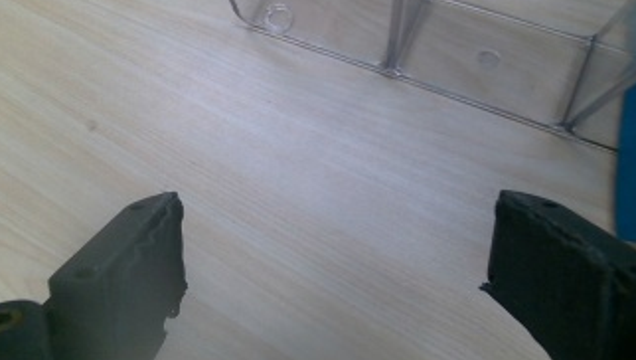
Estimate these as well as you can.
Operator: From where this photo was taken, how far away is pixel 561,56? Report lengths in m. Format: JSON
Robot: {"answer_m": 0.195}
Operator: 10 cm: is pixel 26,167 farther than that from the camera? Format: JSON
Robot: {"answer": true}
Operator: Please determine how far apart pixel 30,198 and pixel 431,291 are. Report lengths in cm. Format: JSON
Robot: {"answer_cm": 19.7}
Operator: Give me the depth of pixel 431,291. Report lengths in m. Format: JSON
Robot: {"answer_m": 0.178}
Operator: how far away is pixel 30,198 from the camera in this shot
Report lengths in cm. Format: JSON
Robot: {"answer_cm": 20.9}
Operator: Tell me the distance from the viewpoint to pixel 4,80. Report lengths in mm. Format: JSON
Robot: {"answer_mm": 227}
